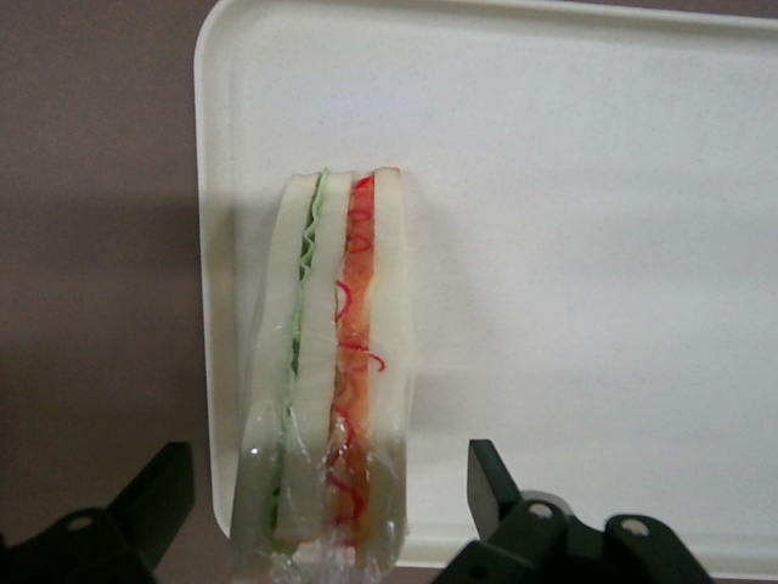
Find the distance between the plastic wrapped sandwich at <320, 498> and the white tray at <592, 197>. Roughly 16.6 cm in a straight line.
